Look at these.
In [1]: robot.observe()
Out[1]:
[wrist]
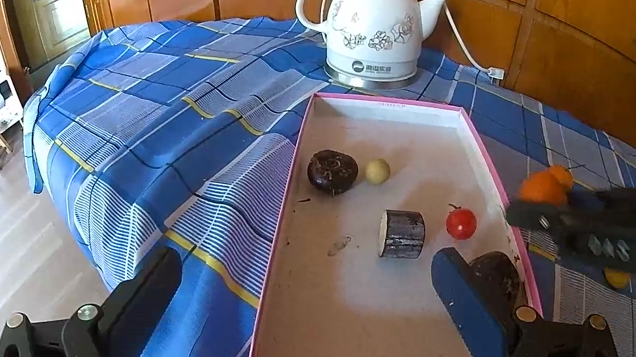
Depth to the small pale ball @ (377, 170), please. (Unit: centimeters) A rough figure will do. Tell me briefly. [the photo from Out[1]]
Roughly 26 cm.
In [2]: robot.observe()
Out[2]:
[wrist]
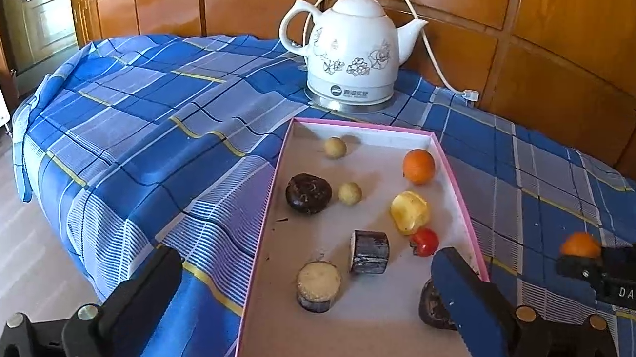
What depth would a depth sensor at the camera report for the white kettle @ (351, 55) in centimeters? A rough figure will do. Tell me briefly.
That's 41 cm.
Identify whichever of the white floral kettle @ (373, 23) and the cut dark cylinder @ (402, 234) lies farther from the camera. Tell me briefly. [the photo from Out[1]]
That's the white floral kettle.
